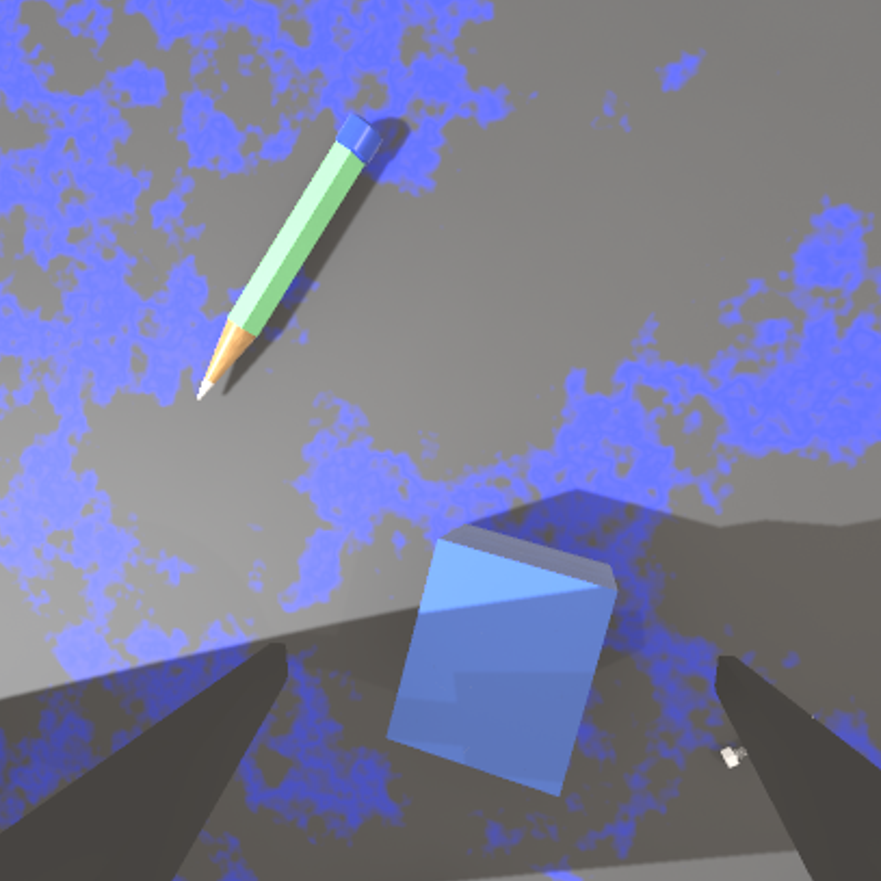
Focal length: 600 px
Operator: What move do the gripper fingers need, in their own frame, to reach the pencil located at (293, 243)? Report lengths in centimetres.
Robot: left: 6.1 centimeters; up: 10.4 centimeters; forward: 5.2 centimeters
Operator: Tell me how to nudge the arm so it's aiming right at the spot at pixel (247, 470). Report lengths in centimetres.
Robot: left: 8.1 centimeters; up: 3.7 centimeters
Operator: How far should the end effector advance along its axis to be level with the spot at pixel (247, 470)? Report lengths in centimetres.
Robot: about 5.0 centimeters
